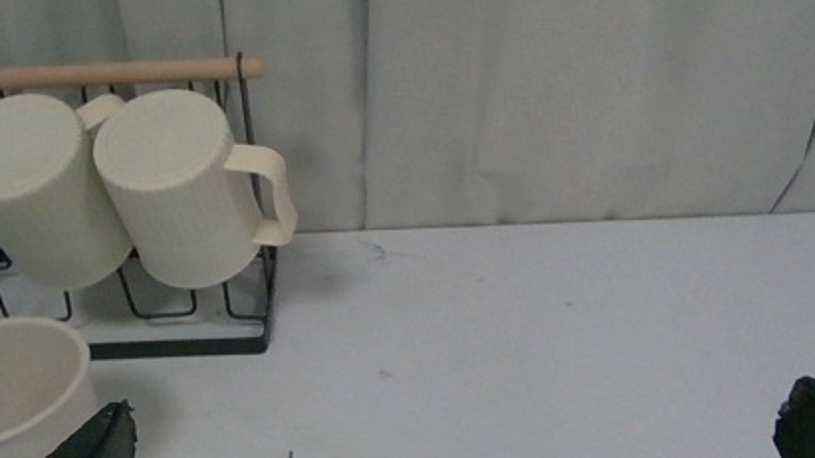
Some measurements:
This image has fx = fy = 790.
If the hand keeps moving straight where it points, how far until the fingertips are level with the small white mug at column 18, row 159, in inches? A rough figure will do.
Looks like 12 inches.

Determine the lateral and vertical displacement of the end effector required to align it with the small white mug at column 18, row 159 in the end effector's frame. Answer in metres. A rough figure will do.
It's 0.19 metres left and 0.11 metres down.

